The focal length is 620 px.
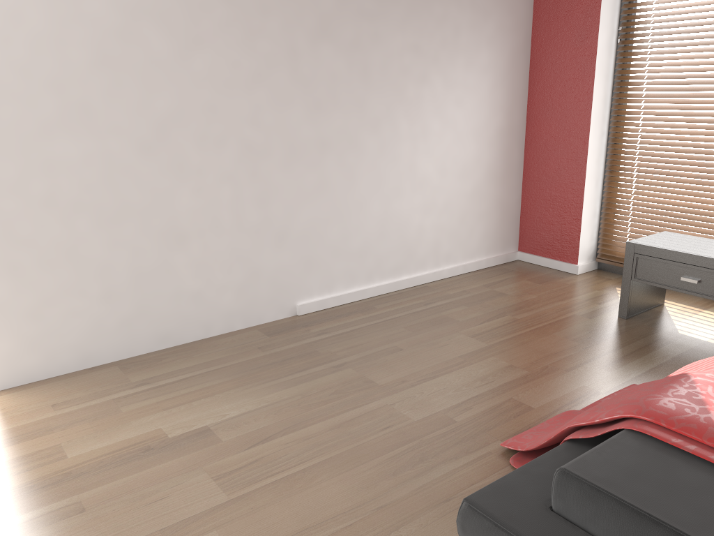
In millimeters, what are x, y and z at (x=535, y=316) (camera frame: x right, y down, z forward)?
(979, 266, 3397)

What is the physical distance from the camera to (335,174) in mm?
3415

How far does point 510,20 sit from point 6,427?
3.59m

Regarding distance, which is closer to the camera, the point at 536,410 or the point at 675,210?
the point at 536,410

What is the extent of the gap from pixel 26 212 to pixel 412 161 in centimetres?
211

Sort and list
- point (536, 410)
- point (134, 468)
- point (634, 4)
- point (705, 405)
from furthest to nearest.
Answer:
point (634, 4) > point (536, 410) > point (134, 468) > point (705, 405)

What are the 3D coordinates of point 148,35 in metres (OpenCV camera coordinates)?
(-0.90, -1.00, 2.67)

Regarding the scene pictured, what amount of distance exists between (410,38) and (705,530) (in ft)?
9.62

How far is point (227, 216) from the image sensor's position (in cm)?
307

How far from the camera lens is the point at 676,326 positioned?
3235 mm

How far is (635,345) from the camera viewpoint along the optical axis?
9.83 ft

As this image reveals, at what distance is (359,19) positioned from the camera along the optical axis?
3294 millimetres

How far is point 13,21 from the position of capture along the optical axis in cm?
236

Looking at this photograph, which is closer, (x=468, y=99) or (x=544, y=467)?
(x=544, y=467)

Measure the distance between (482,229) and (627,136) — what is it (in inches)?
42.2

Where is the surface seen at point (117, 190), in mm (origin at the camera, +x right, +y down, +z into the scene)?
(-1057, -340, 2730)

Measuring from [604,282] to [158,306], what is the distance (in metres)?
2.74

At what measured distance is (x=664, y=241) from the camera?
3.24 metres

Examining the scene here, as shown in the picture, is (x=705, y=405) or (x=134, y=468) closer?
(x=705, y=405)

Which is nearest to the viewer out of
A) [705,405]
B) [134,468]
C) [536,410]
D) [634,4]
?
[705,405]

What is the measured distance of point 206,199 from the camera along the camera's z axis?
2.99 meters

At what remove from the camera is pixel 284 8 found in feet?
9.91

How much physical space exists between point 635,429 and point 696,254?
1687mm
